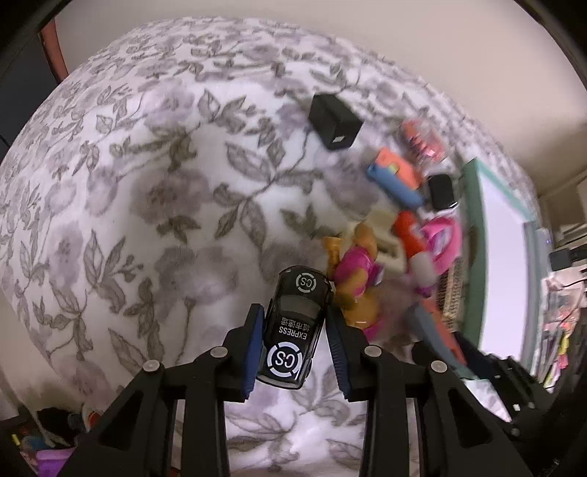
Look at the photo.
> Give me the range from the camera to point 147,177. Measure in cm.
17.0cm
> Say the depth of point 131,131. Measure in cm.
17.8cm
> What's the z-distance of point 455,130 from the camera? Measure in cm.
28.0cm
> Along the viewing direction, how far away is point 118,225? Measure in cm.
15.5cm
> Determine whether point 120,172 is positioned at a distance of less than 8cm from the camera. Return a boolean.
False
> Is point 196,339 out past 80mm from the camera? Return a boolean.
True
